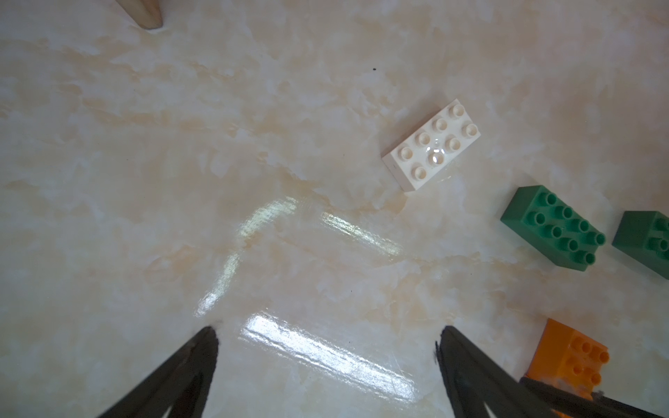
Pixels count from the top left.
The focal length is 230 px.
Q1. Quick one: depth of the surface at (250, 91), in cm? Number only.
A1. 17.4

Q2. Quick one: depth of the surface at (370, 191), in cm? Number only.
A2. 18.2

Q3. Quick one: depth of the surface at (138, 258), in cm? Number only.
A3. 16.4

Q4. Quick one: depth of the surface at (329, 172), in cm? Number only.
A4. 17.9

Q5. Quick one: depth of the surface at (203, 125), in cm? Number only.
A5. 17.1

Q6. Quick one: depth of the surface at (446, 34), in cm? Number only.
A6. 19.1

